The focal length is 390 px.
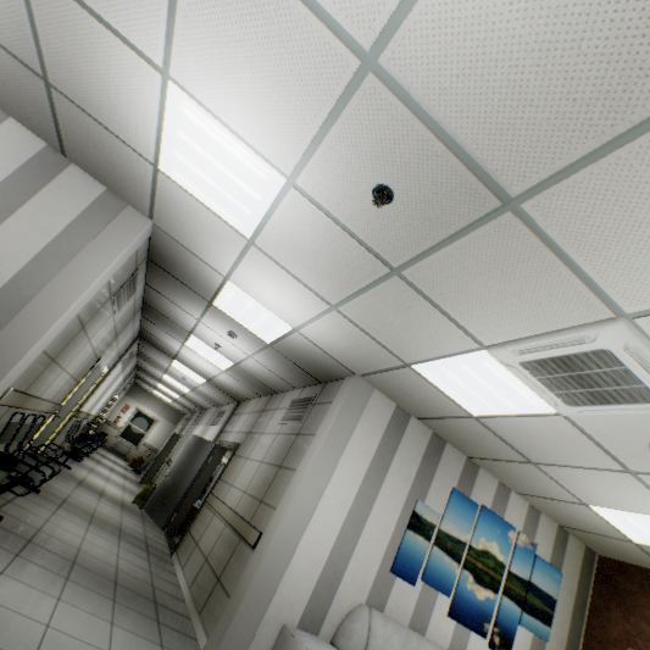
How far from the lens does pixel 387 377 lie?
179 inches

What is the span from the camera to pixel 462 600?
484cm

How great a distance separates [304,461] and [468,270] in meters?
3.02

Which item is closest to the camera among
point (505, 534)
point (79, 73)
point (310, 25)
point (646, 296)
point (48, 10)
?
point (310, 25)

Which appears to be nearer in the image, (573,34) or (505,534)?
(573,34)

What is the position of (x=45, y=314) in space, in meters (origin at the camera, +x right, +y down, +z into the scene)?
(-2.61, -0.10, 3.56)

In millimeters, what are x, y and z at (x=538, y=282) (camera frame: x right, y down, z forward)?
(1296, -254, 2434)

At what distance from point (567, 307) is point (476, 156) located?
3.81 feet

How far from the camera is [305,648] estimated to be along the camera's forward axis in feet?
11.6

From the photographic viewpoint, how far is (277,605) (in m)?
3.89

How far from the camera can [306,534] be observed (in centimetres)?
419

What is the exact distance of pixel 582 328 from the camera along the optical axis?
254cm

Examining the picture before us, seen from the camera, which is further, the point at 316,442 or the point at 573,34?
the point at 316,442

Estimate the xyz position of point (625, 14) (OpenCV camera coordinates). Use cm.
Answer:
(100, -103, 138)

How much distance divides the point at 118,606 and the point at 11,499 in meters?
2.31

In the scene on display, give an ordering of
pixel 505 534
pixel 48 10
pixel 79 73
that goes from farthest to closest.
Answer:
pixel 505 534
pixel 79 73
pixel 48 10

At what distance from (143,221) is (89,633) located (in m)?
3.75

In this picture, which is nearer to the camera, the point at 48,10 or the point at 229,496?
the point at 48,10

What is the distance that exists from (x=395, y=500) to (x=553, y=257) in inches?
142

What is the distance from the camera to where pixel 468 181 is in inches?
83.3

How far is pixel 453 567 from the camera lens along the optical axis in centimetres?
489

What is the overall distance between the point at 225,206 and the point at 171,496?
7609 mm

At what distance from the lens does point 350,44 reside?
1862 mm
